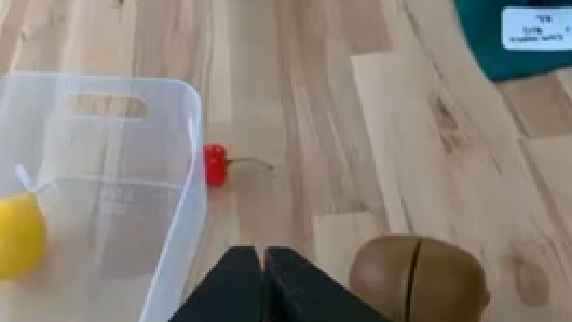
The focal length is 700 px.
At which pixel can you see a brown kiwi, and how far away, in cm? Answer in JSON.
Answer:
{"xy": [417, 282], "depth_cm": 34.6}

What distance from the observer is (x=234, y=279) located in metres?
0.091

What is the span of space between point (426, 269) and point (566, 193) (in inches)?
5.11

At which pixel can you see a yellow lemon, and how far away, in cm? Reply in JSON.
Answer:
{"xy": [5, 236], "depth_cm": 39.9}

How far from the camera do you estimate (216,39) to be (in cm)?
55.6

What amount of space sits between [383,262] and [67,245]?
195 millimetres

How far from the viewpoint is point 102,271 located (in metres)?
0.408

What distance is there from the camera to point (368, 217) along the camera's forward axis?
426 millimetres

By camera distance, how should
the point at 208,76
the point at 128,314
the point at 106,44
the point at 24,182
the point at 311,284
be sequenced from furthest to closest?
the point at 106,44, the point at 208,76, the point at 24,182, the point at 128,314, the point at 311,284

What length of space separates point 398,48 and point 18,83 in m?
0.294

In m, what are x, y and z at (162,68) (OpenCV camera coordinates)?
(-0.097, -0.072, 0.538)

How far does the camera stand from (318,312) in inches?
3.24

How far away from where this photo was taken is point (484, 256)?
0.401m

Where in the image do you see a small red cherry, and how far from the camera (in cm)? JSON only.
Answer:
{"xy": [214, 161], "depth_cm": 45.5}

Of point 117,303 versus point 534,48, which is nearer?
point 117,303

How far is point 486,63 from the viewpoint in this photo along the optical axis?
50.9 centimetres

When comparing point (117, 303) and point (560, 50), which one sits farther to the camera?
point (560, 50)

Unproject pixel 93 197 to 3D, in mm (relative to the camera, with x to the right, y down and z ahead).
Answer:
(-127, 24, 449)

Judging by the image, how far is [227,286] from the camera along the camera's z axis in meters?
0.088

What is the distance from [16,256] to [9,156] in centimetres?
10.5
